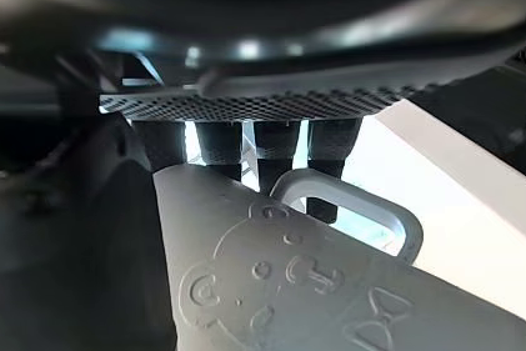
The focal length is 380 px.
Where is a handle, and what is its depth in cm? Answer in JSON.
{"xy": [299, 182], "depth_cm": 12.8}
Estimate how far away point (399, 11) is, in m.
0.044
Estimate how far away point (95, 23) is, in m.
0.044
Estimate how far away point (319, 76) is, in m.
0.054
